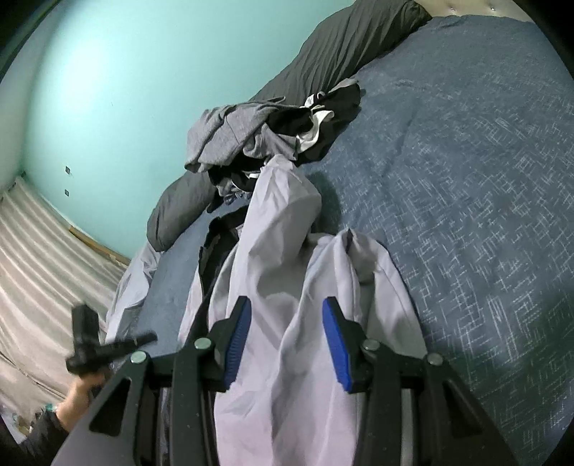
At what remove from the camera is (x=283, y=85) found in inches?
25.04

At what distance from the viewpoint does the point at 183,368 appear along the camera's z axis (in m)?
0.060

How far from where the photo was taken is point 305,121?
416 millimetres

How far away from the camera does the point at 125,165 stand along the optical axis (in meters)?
1.070

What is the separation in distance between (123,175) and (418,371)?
1.645 metres

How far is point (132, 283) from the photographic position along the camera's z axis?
3.878ft

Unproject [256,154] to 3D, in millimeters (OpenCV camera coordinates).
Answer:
(-68, -194, 440)

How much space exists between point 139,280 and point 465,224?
1.500 meters

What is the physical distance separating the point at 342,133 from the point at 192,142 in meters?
0.409

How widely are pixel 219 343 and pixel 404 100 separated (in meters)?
0.438

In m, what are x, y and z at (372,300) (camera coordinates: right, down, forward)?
(0.071, 0.047, 0.174)

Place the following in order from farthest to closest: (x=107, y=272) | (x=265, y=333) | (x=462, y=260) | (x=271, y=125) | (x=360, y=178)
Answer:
(x=107, y=272), (x=271, y=125), (x=360, y=178), (x=265, y=333), (x=462, y=260)

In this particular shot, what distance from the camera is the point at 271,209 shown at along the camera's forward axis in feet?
0.767

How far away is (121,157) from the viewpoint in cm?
102.3

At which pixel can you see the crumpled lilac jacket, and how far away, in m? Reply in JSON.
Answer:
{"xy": [280, 251], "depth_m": 0.222}

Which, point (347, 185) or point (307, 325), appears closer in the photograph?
point (307, 325)

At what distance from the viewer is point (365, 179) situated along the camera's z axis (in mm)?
274

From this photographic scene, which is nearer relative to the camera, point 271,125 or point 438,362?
point 438,362
